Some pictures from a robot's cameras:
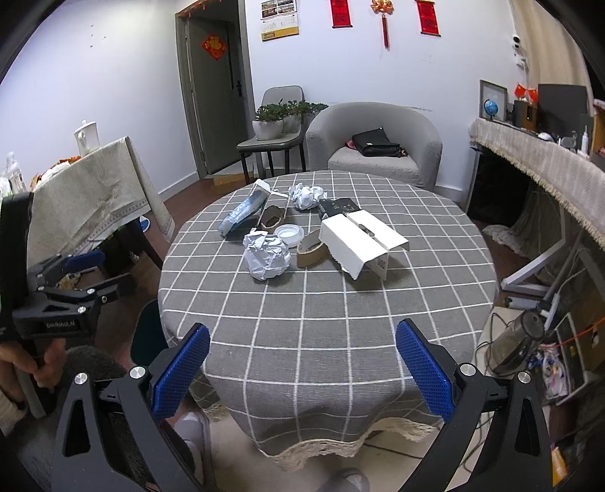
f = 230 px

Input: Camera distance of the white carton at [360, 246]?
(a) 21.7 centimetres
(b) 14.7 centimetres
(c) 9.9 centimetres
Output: a
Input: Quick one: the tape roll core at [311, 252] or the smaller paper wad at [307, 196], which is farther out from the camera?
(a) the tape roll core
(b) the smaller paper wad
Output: b
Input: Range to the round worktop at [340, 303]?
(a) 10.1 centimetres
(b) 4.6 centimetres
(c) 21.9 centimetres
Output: c
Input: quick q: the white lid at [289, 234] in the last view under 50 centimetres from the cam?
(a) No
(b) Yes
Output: b
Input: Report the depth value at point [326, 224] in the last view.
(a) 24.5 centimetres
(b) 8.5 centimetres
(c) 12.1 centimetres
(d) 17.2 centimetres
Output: a
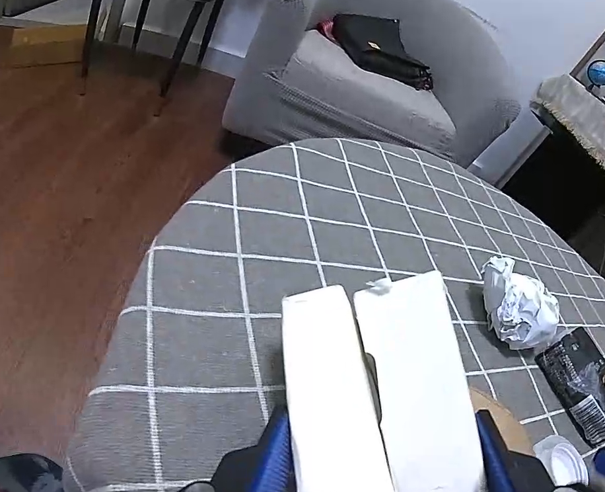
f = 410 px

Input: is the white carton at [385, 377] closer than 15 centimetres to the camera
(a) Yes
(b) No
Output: a
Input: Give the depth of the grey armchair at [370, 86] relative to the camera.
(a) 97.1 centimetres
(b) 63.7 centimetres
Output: a
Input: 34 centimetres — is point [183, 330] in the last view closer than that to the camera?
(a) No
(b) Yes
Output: b
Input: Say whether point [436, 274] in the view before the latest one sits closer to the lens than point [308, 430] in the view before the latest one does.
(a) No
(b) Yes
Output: a
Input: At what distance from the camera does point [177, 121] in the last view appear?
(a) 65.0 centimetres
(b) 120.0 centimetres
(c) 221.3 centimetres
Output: b
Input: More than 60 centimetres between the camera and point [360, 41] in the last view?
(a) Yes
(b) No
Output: a
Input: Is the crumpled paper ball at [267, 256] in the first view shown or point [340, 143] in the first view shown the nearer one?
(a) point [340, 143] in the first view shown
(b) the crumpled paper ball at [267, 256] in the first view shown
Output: b
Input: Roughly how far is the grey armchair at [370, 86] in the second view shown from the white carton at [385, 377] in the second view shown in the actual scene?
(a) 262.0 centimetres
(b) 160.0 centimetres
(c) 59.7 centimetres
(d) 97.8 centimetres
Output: d
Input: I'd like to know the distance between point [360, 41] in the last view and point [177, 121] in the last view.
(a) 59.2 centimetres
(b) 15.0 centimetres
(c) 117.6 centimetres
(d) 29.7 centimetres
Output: a
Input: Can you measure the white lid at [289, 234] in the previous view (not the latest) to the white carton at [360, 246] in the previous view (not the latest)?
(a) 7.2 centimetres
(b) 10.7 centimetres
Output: b
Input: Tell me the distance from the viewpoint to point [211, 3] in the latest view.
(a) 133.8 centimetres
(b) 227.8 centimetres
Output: a
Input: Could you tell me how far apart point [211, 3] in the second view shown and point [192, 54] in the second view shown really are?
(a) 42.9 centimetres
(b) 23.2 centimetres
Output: b
